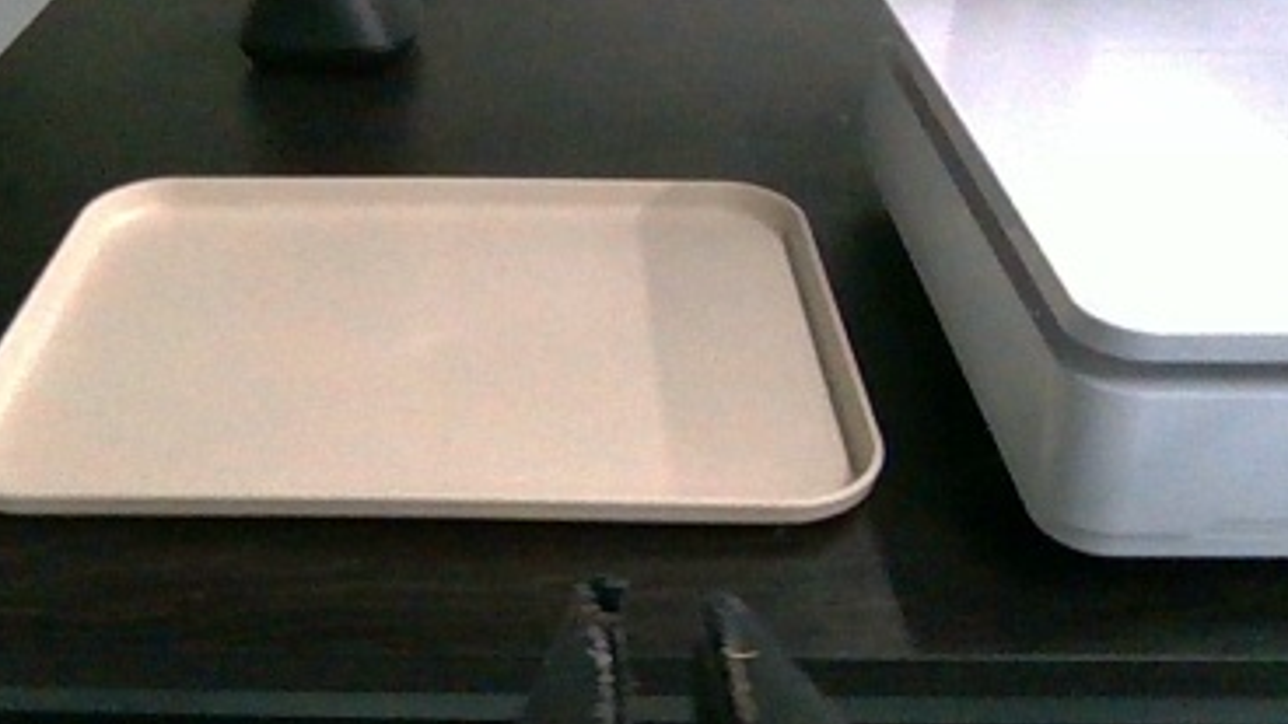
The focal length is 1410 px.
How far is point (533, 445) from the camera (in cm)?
46.7
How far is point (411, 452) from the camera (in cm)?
46.4
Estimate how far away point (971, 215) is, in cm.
46.3
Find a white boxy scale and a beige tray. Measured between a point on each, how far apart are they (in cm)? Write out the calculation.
White boxy scale: pixel (1268, 414), depth ≈ 37.2 cm
Beige tray: pixel (232, 344), depth ≈ 52.3 cm
Offset in the image plane ≈ 30.8 cm
Depth offset = 52.3 − 37.2 = 15.1 cm
Total distance = √(offset in the image plane² + depth offset²) = √(30.8² + 15.1²) = 34.3 cm
